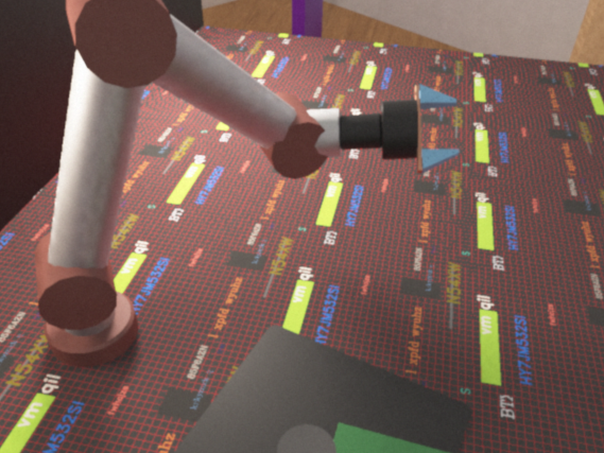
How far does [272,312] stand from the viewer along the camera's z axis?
76.8 centimetres

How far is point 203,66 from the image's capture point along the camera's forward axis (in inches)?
22.66

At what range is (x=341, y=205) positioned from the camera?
0.96 metres

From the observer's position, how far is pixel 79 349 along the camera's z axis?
67.1 centimetres

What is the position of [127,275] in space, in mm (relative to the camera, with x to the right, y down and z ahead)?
(-256, 72, 822)

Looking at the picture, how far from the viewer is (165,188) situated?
99.7 centimetres

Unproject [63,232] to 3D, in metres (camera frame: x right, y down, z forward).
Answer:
(-0.256, 0.007, 0.602)

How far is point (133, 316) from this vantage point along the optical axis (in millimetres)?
717

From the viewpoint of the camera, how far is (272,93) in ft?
2.29

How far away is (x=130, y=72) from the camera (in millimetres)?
505

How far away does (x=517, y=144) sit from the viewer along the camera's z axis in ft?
3.71

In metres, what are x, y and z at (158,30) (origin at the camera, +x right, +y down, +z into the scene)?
(-0.123, -0.168, 0.493)
